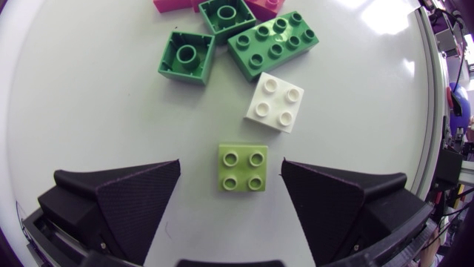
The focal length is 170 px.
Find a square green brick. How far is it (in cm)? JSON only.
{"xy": [227, 15], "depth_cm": 10.8}
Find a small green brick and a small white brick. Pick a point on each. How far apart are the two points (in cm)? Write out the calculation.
Small green brick: at (242, 158), depth ≈ 10.3 cm
Small white brick: at (274, 107), depth ≈ 10.4 cm
Offset in the image plane ≈ 3.7 cm
Depth offset = 10.4 - 10.3 = 0.1 cm
Distance = √(offset in the image plane² + depth offset²) = √(3.7² + 0.1²) = 3.7 cm
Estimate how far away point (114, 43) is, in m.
0.12
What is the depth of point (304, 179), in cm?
8.4
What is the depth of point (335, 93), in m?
0.12
